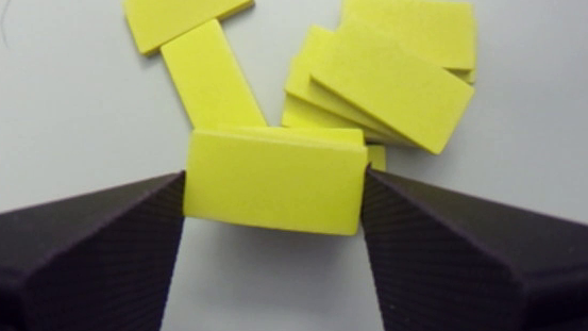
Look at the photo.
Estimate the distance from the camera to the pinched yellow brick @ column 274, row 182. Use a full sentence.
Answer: The pinched yellow brick @ column 274, row 182 has a depth from the camera of 139mm.
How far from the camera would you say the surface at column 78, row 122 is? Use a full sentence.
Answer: The estimated depth of the surface at column 78, row 122 from the camera is 159mm.
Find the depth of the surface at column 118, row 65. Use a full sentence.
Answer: The camera sees the surface at column 118, row 65 at a depth of 157mm.
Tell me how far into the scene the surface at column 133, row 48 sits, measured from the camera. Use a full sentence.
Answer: The range from the camera to the surface at column 133, row 48 is 157mm.
